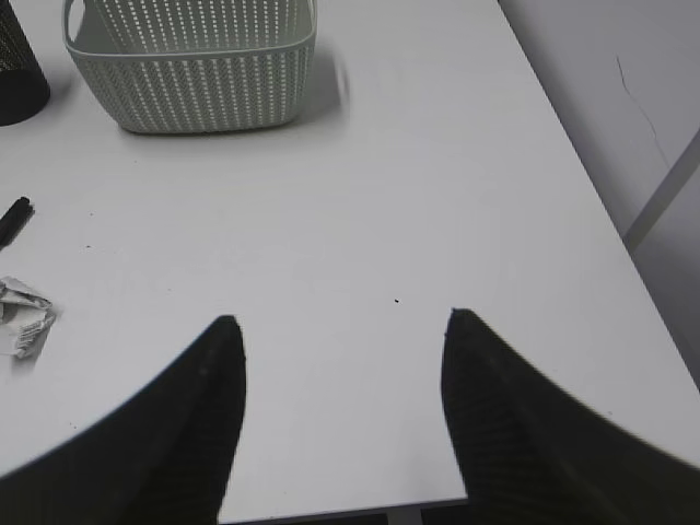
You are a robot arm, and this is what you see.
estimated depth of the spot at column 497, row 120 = 51 centimetres
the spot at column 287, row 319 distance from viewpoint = 38 centimetres
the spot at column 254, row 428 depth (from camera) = 33 centimetres
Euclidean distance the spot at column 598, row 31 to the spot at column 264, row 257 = 39 centimetres
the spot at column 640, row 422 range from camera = 34 centimetres
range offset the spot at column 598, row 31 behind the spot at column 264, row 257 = 11 centimetres
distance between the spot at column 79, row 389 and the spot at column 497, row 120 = 41 centimetres
